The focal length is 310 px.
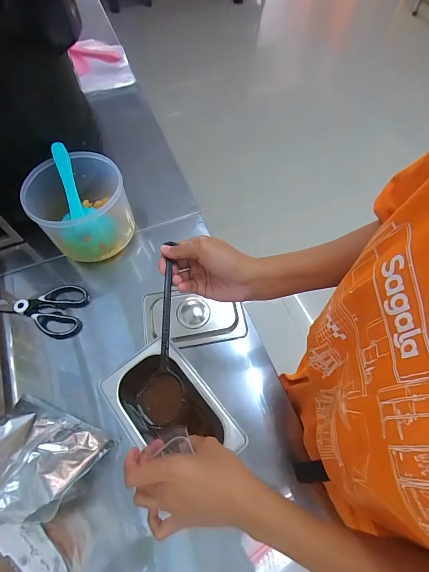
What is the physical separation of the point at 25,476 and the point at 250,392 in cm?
41.6

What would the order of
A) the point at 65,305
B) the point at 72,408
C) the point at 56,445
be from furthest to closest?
the point at 72,408, the point at 65,305, the point at 56,445

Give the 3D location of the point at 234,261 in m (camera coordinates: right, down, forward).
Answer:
(0.022, -0.026, 0.338)

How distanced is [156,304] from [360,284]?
36.1 centimetres

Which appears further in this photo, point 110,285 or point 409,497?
point 110,285

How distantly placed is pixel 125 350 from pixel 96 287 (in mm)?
183

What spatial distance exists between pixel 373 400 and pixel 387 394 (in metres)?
0.018

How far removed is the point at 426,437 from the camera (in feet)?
0.649

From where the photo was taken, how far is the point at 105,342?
790mm

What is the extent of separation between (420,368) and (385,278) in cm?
7.1

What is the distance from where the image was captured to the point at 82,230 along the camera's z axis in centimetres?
55.0

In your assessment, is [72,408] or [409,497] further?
[72,408]

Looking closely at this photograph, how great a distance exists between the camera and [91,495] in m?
0.482

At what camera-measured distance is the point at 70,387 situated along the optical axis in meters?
0.736

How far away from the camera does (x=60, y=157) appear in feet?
1.763

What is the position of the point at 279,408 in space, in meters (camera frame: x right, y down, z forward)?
(0.123, 0.231, 0.590)

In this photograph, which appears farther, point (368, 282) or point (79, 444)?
point (79, 444)

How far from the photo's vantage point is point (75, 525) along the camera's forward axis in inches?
17.19

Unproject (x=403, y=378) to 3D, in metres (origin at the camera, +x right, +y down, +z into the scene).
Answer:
(0.135, 0.065, 0.223)

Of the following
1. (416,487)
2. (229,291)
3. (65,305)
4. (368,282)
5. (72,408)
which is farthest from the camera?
(72,408)

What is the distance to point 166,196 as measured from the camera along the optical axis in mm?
918

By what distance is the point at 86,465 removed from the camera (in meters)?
0.410

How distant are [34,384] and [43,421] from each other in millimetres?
304
